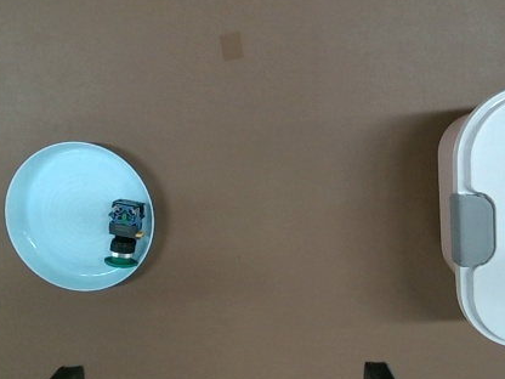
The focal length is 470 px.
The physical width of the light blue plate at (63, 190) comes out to 18 centimeters.
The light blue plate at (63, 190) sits 58 centimeters from the camera.
